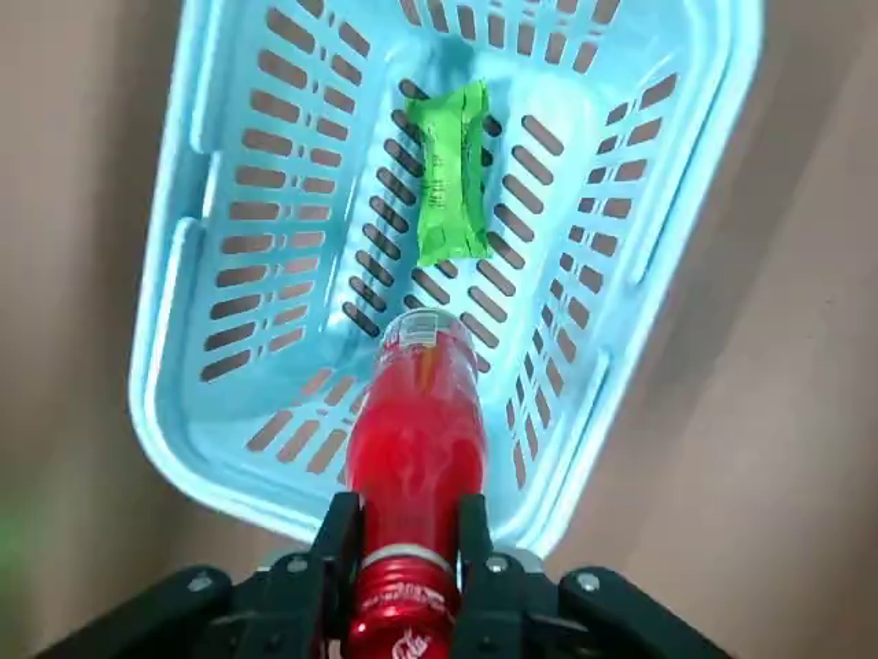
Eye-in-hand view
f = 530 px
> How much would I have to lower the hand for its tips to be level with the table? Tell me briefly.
The fingertips are 10.9 inches off the table.
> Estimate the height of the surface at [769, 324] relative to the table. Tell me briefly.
Relative to the table, the height of the surface at [769, 324] is 0.0 inches.
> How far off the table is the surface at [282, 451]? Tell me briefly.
Relative to the table, the height of the surface at [282, 451] is 5.6 inches.
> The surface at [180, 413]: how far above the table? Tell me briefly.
The surface at [180, 413] is 6.6 inches above the table.
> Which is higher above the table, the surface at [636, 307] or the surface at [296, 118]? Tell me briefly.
The one that's higher is the surface at [636, 307].
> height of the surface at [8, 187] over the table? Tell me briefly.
Relative to the table, the height of the surface at [8, 187] is 0.0 inches.
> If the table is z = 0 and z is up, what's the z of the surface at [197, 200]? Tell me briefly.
Measured up from the table, the surface at [197, 200] is at 6.7 inches.
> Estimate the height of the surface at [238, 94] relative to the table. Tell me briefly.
Measured up from the table, the surface at [238, 94] is at 6.1 inches.
